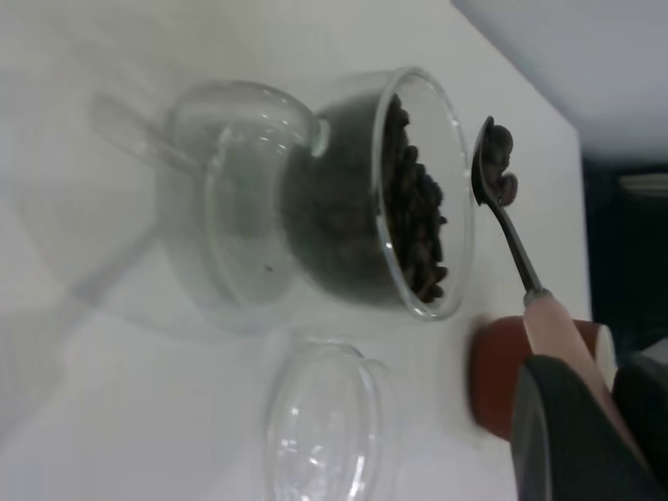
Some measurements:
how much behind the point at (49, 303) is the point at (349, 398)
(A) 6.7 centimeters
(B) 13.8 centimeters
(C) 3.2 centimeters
B
